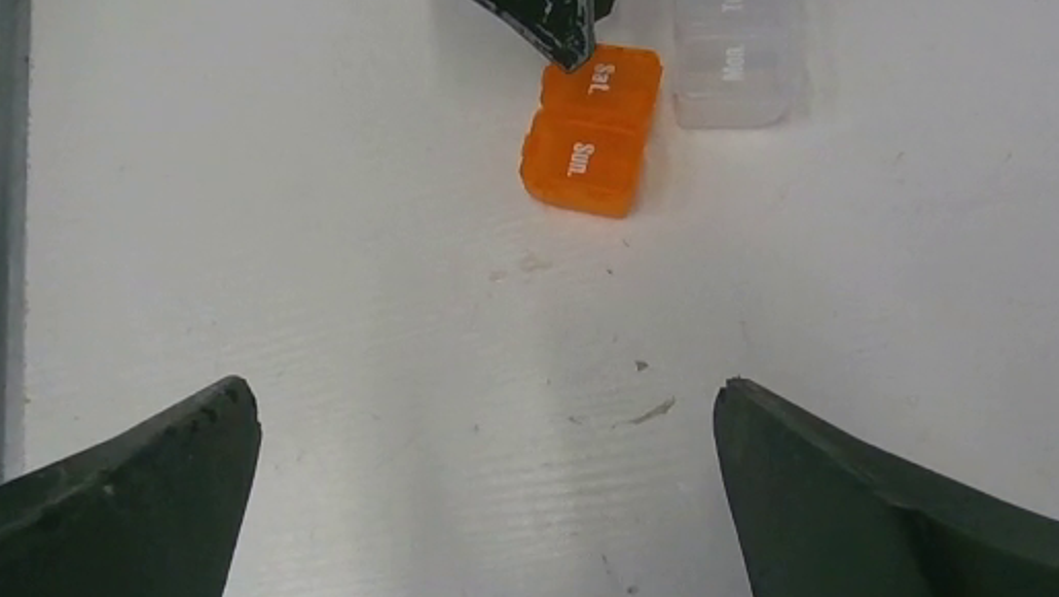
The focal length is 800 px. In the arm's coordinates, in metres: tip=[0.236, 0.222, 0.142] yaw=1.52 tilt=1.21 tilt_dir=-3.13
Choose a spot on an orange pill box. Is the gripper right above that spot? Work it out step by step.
Orange pill box: pixel (585, 147)
Going straight down, the gripper lands at: (550, 472)
Error right in the image ≈ 0.017 m
Error up in the image ≈ 0.106 m
Image right, in the arm's axes = (cos(yaw), sin(yaw)) = (cos(1.52), sin(1.52)) = (0.051, 0.999)
Image up, in the arm's axes = (-sin(yaw), cos(yaw)) = (-0.999, 0.051)
Move = error right × image right + error up × image up = 0.017 × (0.051, 0.999) + 0.106 × (-0.999, 0.051) = (-0.105, 0.022) m
New position = tip + move = (0.236, 0.222) + (-0.105, 0.022) = (0.131, 0.244) m
Length of the move = √((-0.105)² + 0.022²) = 0.107 m
Lined up (within 0.02 m)? 0.107 ≥ 0.02, so no
